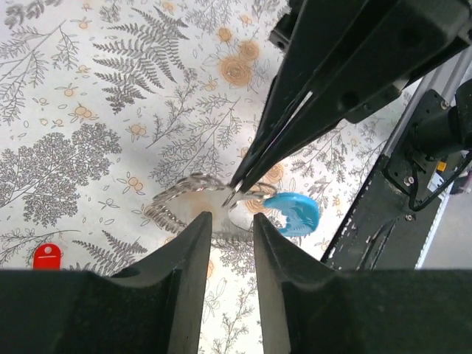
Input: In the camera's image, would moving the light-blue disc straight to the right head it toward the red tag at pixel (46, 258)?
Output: No.
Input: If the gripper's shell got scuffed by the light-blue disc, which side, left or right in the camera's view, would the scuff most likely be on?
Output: Right.
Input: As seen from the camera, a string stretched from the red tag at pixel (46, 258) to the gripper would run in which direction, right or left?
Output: Right.
